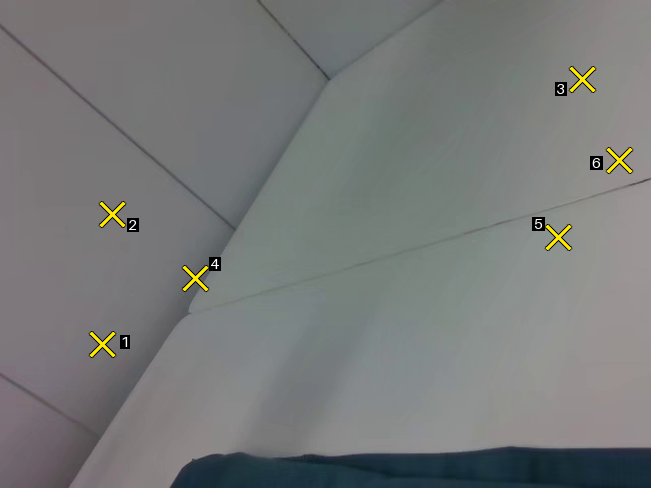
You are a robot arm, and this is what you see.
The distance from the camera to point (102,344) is 93.5 centimeters.
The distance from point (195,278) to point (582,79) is 69.2 centimeters.
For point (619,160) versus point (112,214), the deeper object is point (112,214).
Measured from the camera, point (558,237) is 42.1 centimeters away.
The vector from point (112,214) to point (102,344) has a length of 19.9 centimeters.
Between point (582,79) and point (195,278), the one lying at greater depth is point (195,278).
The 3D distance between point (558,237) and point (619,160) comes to 6.9 centimeters.
